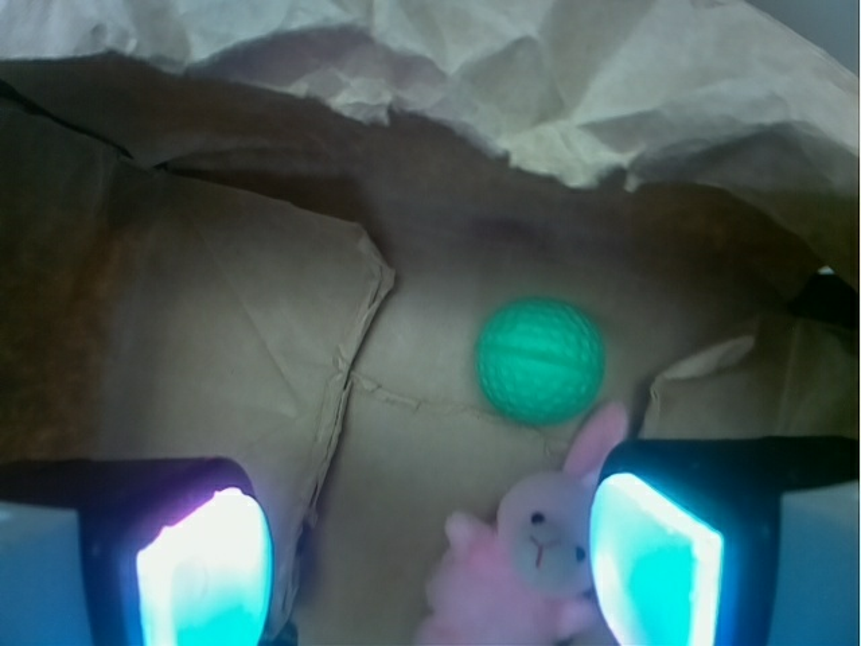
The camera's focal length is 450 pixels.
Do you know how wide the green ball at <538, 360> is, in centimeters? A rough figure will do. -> I'd say 4 cm.
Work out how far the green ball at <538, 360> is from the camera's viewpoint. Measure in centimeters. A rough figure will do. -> Estimated at 12 cm.
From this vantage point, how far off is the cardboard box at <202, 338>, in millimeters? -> 158 mm, roughly.
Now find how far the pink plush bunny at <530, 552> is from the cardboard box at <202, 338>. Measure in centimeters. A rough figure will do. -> Estimated: 13 cm.
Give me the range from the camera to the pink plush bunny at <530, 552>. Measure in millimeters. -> 123 mm or so.
